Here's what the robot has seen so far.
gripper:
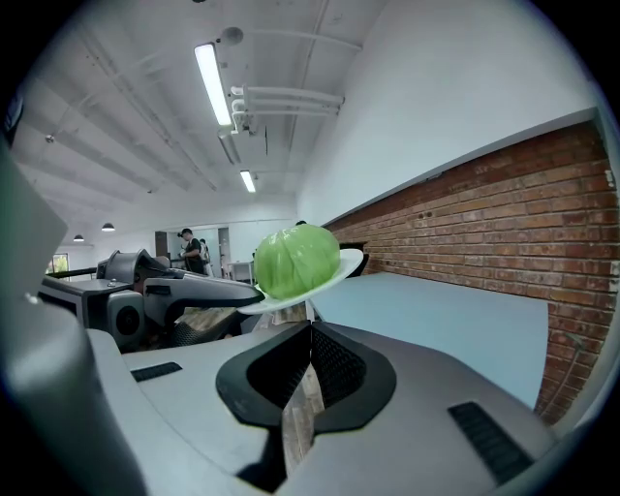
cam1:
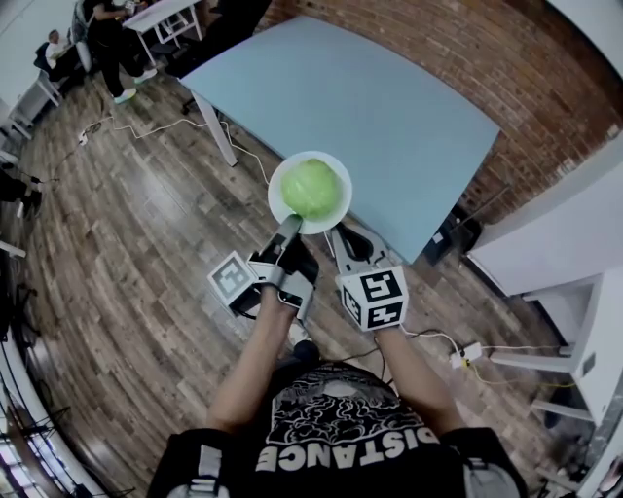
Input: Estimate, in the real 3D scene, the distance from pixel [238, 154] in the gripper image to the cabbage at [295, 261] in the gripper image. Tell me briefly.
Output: Roughly 2.89 m.
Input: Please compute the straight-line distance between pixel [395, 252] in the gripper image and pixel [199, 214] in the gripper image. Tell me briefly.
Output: Close to 5.60 m.
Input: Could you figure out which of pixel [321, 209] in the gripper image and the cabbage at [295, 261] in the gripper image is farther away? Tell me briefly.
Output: That would be pixel [321, 209] in the gripper image.
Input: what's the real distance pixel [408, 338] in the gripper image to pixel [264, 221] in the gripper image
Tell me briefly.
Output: They're about 4.93 m apart.
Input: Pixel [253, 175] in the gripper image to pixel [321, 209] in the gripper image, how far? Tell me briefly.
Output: Around 2.10 m.
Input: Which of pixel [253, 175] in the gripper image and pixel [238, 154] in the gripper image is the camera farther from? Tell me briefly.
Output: Pixel [253, 175] in the gripper image.
